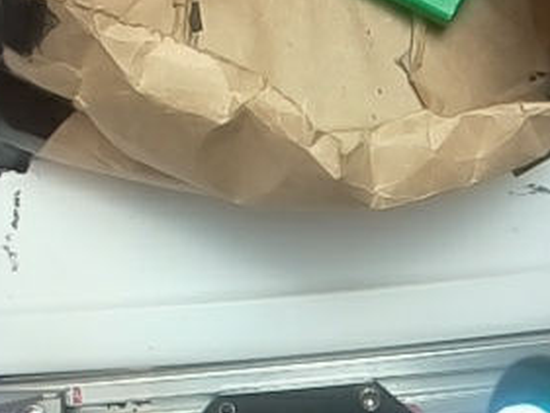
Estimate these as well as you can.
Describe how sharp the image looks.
The image is somewhat soft and blurry, with little fine detail.
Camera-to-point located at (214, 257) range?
About 297 mm
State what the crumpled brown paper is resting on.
The crumpled brown paper is resting on a white surface.
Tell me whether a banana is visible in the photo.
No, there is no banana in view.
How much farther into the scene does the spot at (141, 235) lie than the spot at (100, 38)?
About 110 mm
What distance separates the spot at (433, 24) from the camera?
About 300 mm
